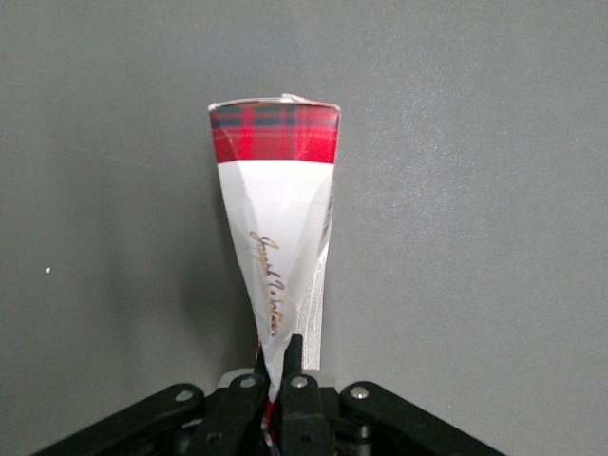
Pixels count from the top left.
Q: I'm trying to tell which is farther from the camera, the box located at <281, 218> or the surface at <490, 131>. Use a full sentence.
A: Between the surface at <490, 131> and the box located at <281, 218>, the one that lies farther from the camera is the surface at <490, 131>.
Q: I'm trying to tell which is farther from the camera, the surface at <586, 425> or the surface at <179, 406>. Use a full sentence.
A: Between the surface at <179, 406> and the surface at <586, 425>, the one that lies farther from the camera is the surface at <586, 425>.
Q: I'm trying to tell which is farther from the camera, the surface at <299, 264> or the surface at <449, 393>. Use a full sentence.
A: Between the surface at <449, 393> and the surface at <299, 264>, the one that lies farther from the camera is the surface at <449, 393>.
